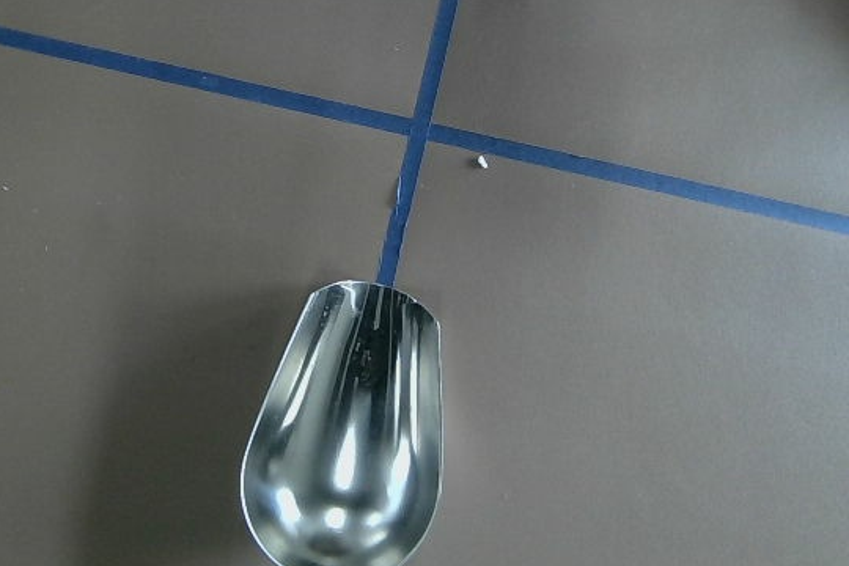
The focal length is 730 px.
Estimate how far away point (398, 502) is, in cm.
36.4
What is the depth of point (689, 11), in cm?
41.5
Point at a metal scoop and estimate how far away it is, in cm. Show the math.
Location: (341, 466)
Opposite edges: (247, 450), (441, 450)
Size in the image = 441 - 247 = 194 px
Real size ≈ 9.8 cm
Depth = focal length × real size / size in the image = 730 × 9.8 / 194 = 36.9 cm
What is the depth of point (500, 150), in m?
0.408
